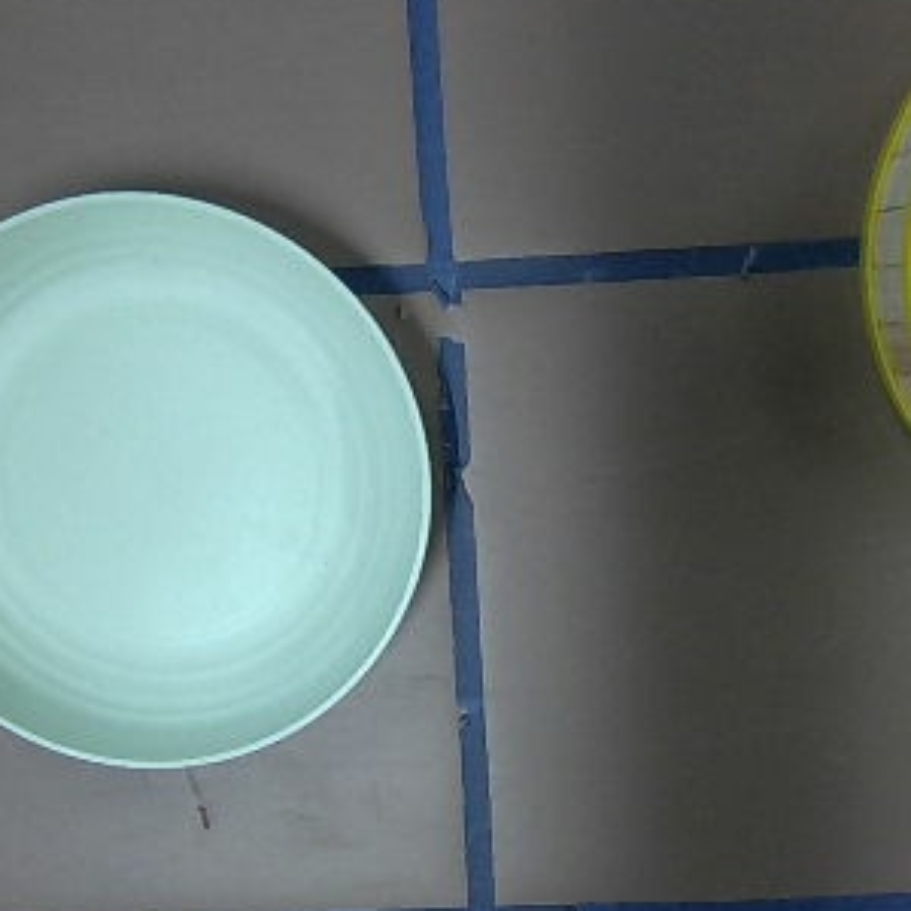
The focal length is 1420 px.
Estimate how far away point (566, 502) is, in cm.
51.1
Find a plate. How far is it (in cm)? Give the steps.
Location: (147, 475)
Edges: (142, 195), (142, 766)
Apparent span = 766 - 195 = 571 px
True span: about 20.3 cm
Depth = focal length * true span / apparent span = 1420 * 20.3 / 571 = 50.5 cm
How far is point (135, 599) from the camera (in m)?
0.52
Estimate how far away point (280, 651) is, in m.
0.52
